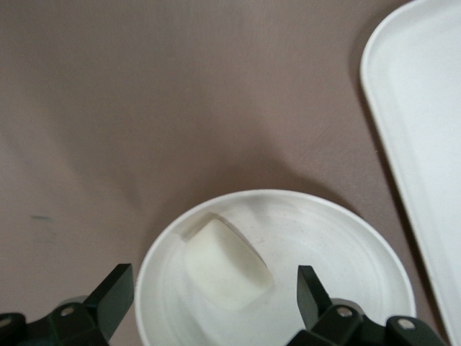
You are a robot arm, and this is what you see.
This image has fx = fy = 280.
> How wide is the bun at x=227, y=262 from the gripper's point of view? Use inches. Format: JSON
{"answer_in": 2.8}
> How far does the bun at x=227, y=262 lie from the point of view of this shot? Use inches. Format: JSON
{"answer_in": 8.3}
